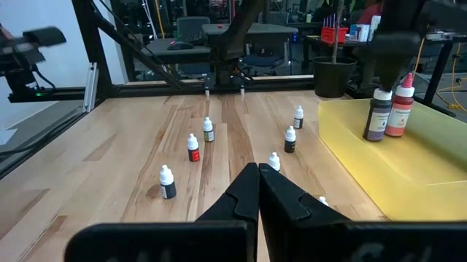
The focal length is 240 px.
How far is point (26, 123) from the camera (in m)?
0.565
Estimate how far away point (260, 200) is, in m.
0.088
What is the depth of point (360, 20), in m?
2.278
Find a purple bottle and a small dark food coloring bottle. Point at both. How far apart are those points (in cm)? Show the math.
Purple bottle: at (380, 102), depth: about 41.9 cm
Small dark food coloring bottle: at (168, 183), depth: about 31.9 cm
Offset across the image: about 36.9 cm
Depth offset = 41.9 - 31.9 = 10.0 cm
Straight-line distance = sqrt(offset across the image^2 + depth offset^2) = sqrt(36.9^2 + 10.0^2) = 38.2 cm
